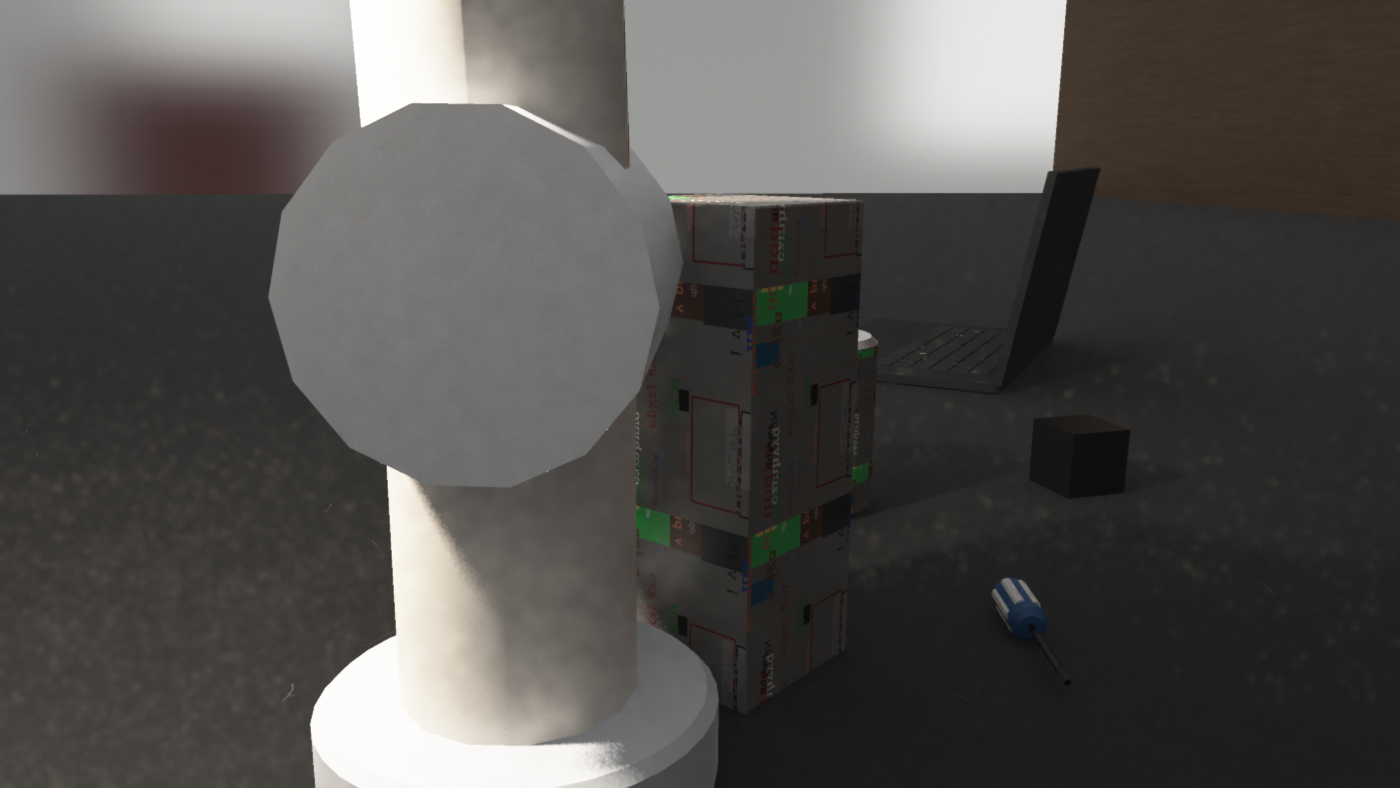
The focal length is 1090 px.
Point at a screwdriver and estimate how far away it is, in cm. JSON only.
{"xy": [1025, 617], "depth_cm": 49.7}
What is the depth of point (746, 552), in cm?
42.0
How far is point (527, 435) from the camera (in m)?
0.305
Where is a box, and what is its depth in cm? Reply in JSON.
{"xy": [752, 440], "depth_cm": 41.1}
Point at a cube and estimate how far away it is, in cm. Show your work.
Pixel: (1079, 455)
Opposite edges: (1031, 452), (1126, 460)
Size in the image = sqrt((1126 - 1031)^2 + (460 - 452)^2) = 95 px
Real size: about 6.0 cm
Depth = focal length * real size / size in the image = 1090 * 6.0 / 95 = 68.8 cm
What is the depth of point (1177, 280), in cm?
189.6
